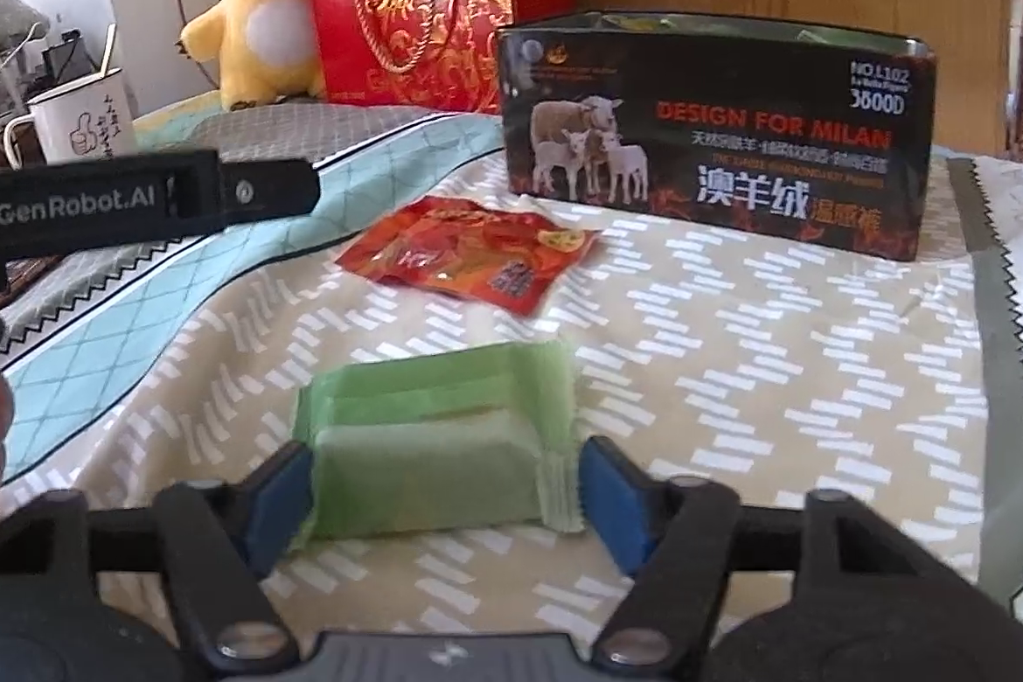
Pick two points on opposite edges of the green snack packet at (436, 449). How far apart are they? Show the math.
Physical size ≈ 3.9 cm
Endpoints: (433, 355), (439, 529)
Size in the image = sqrt((439 - 433)^2 + (529 - 355)^2) = 174 px
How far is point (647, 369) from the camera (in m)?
0.191
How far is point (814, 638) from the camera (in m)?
0.051
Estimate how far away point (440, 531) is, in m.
0.138
